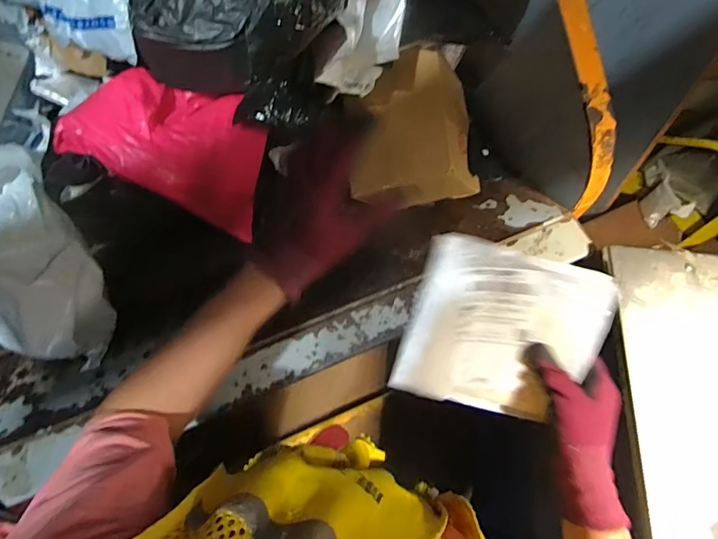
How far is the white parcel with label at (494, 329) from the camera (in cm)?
43.7
